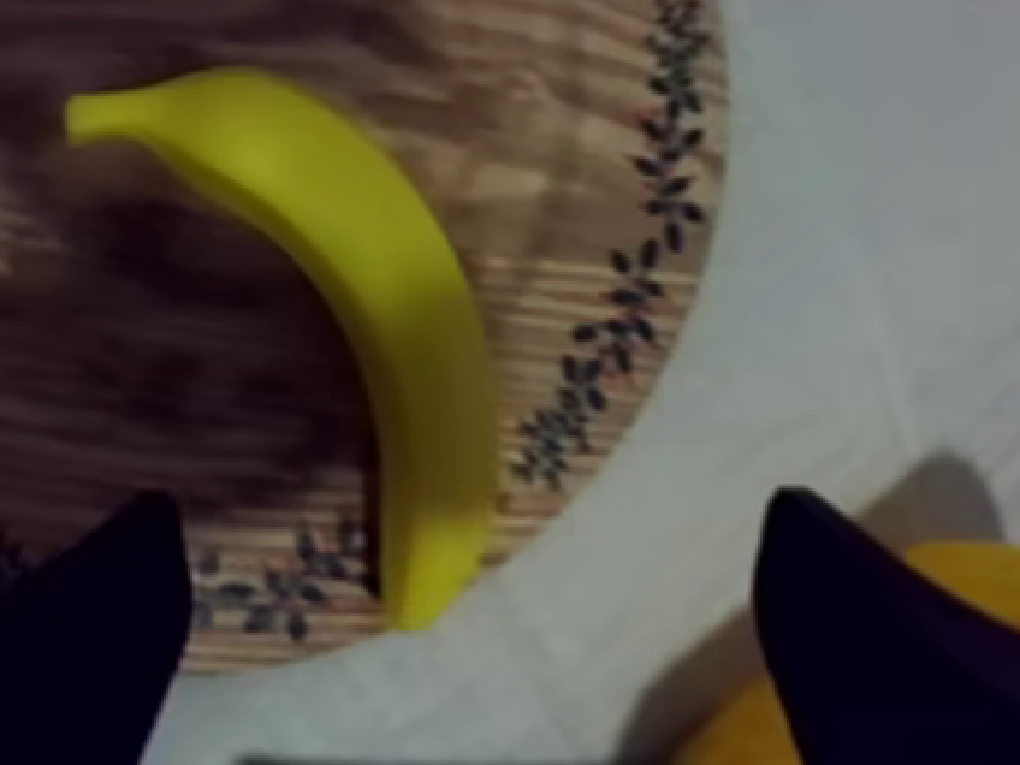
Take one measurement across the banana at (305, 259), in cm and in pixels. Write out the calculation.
Actual size ≈ 12.6 cm
Opposite edges: (184, 78), (488, 535)
Apparent size = √((488 - 184)² + (535 - 78)²) = 549 px
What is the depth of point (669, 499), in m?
0.285
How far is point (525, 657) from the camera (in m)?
0.265
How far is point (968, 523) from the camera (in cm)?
36.4
